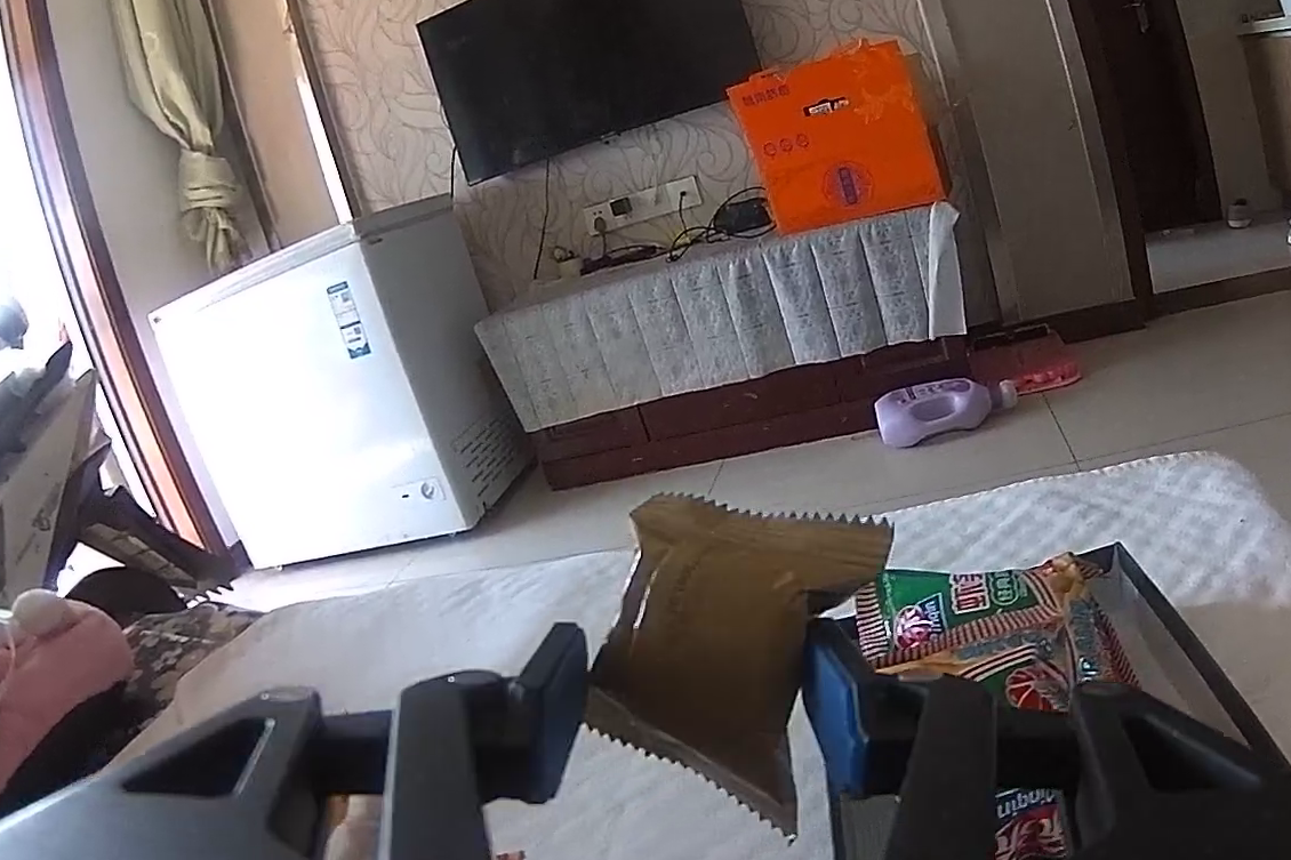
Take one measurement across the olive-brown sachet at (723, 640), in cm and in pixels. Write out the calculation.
Physical size ≈ 4.5 cm
Endpoints: (682, 765), (766, 515)
Apparent size = √((766 − 682)² + (765 − 515)²) = 264 px
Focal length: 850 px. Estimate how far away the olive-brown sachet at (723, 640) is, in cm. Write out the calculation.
Depth = focal length × physical size / apparent size = 850 × 4.5 / 264 = 14.5 cm
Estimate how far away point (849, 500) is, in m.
1.747
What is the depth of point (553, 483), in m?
2.318
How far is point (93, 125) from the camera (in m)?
2.122
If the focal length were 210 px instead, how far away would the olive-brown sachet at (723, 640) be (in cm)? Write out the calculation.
Depth = focal length × physical size / apparent size = 210 × 4.5 / 264 = 3.6 cm
